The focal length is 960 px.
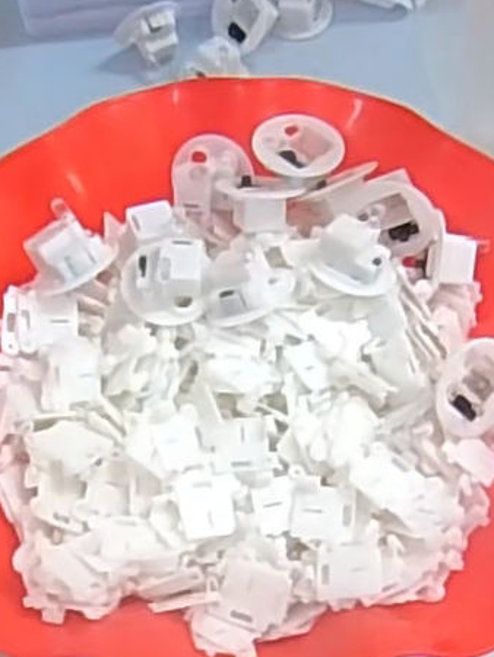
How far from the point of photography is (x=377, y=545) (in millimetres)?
297

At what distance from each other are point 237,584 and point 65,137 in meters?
0.175

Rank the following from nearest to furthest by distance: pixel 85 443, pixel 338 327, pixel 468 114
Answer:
pixel 85 443 → pixel 338 327 → pixel 468 114

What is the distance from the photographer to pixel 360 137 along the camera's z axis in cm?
36.0

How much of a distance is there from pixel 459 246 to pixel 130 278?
11.5 cm

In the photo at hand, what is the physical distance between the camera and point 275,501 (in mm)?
308

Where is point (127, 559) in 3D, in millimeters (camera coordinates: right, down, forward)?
(-36, 71, 289)

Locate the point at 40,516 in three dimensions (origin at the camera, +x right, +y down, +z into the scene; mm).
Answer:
(-63, 57, 292)

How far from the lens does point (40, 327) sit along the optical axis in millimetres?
336

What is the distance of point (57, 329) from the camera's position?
33.7cm

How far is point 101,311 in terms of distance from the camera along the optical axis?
34.2 centimetres

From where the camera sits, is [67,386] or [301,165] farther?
[301,165]

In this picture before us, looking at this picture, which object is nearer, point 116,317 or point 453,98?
point 116,317

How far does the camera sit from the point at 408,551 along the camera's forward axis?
0.295m

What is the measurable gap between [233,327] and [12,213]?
0.091 meters

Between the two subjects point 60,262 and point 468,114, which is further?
point 468,114

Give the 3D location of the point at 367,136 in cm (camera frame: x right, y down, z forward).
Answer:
(4.5, -7.0, 35.9)

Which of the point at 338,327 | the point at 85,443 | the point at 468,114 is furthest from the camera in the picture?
the point at 468,114

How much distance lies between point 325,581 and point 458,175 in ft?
0.510

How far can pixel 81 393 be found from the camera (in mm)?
321

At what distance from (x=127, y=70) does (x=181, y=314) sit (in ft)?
0.591

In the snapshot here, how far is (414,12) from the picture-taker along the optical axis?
0.476m

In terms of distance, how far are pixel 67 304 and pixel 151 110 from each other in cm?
7.9
